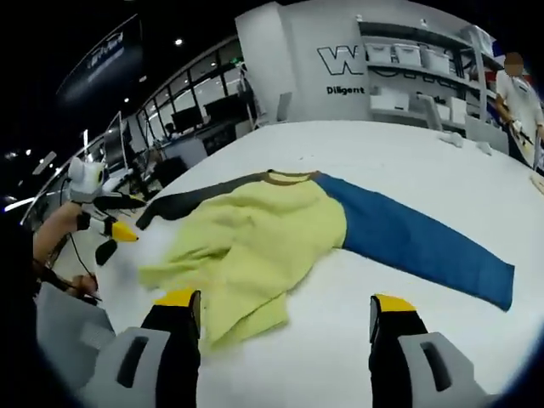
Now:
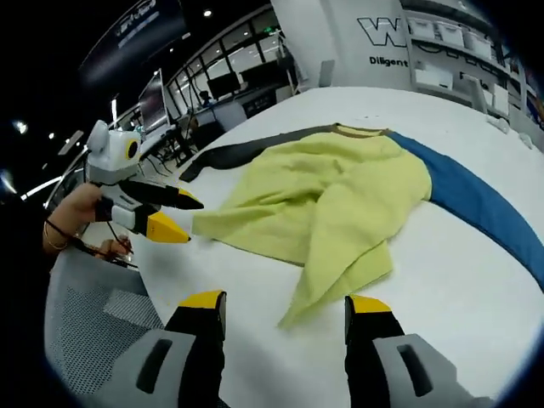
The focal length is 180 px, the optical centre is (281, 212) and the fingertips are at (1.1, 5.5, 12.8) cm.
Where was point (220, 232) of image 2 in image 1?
[158, 282]
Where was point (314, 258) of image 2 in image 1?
[212, 311]
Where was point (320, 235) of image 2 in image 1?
[219, 290]
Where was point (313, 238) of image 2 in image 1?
[213, 293]
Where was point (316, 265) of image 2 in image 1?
[213, 317]
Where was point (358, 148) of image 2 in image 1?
[276, 200]
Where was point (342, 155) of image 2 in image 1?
[261, 208]
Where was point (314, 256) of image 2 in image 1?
[213, 309]
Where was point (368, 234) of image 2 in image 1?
[264, 288]
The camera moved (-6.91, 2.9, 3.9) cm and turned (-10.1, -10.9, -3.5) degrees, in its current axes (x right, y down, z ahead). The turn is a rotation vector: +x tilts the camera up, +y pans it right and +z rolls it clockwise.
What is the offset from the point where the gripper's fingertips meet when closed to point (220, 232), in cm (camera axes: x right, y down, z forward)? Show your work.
In image 1: (158, 282)
Lens distortion: too large to triangulate
Estimated depth: about 22.9 cm
Right of the camera: about -8.2 cm
Down from the camera: about 2.6 cm
From the fingertips = (right, down, depth) - fingertips = (-8.2, 2.6, 22.9) - (1.1, 5.5, 12.8) = (-9.3, -2.9, 10.1) cm
Between the fingers? no
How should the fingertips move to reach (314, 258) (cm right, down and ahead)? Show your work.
In image 1: (212, 311)
Lens distortion: too large to triangulate
Estimated depth: about 13.6 cm
Right of the camera = (x - centre x) * depth / focal length = (314 - 281) * 13.6 / 180 = 2.5 cm
Down from the camera = (y - centre y) * depth / focal length = (258 - 212) * 13.6 / 180 = 3.5 cm
From the fingertips = (right, down, depth) - fingertips = (2.5, 3.5, 13.6) - (1.1, 5.5, 12.8) = (1.4, -2.0, 0.8) cm
Between the fingers? no
